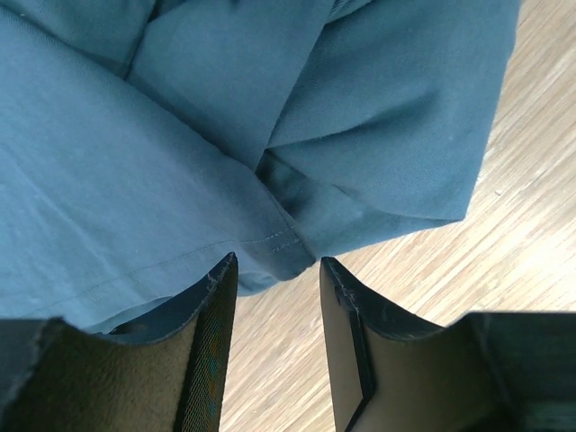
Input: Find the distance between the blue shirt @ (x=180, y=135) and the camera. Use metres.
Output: 0.146 m
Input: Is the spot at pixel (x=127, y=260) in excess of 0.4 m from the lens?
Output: nope
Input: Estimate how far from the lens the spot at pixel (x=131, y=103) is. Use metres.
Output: 0.142 m
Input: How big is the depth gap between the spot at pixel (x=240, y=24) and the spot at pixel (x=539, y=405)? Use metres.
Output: 0.096 m
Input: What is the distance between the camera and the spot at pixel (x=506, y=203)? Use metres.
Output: 0.181 m
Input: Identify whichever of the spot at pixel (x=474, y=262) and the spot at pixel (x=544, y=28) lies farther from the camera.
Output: the spot at pixel (x=474, y=262)
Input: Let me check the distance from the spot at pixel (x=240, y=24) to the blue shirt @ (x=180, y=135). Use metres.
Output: 0.049 m
